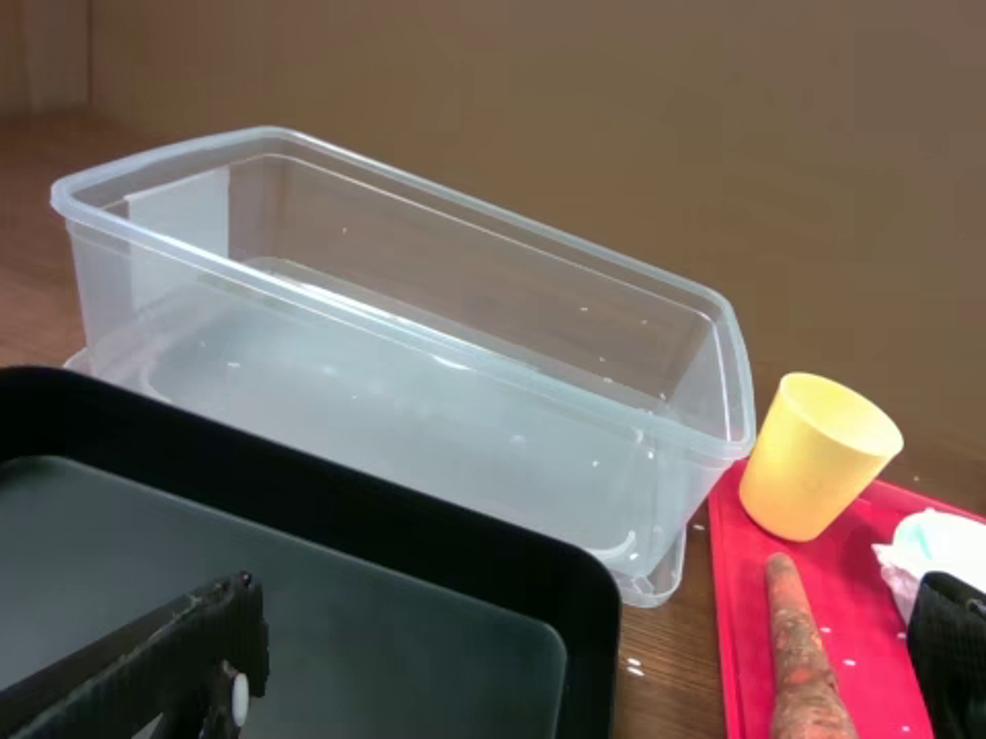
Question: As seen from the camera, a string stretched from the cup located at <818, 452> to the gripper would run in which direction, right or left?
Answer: left

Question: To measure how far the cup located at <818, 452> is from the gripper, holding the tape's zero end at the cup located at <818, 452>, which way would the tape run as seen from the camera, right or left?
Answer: left

